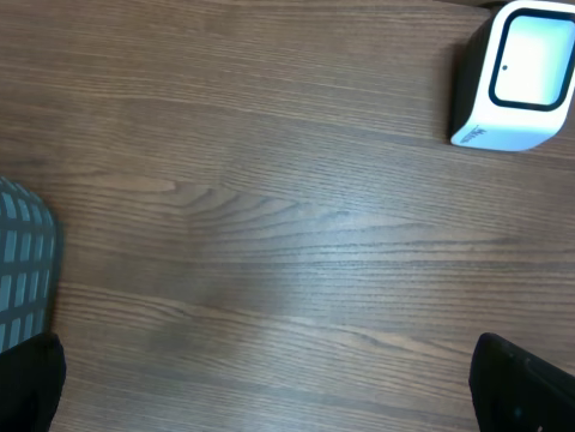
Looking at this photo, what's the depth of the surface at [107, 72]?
41.9 cm
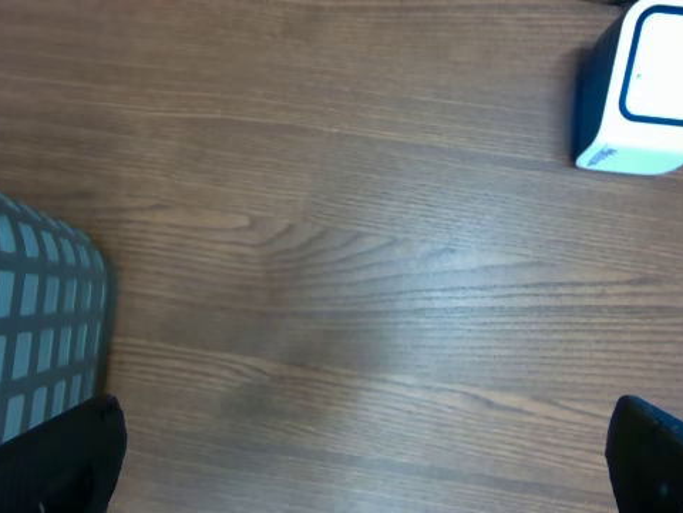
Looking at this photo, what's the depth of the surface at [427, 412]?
40.1 cm
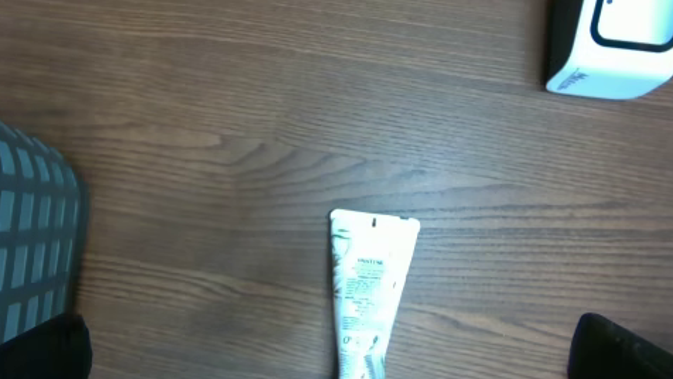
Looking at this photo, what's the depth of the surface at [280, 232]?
41.1 cm
